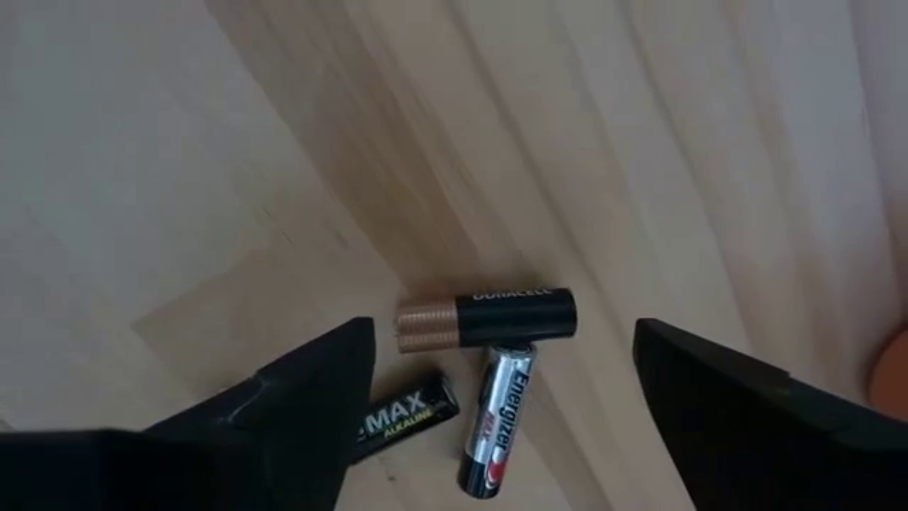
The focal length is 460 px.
What's the lateral misalignment of the black-and-copper Duracell battery at (x=505, y=318) relative to the jaws? Use a full sentence. -> For the fingers to line up with the black-and-copper Duracell battery at (x=505, y=318), the hand should shift 2 mm right.
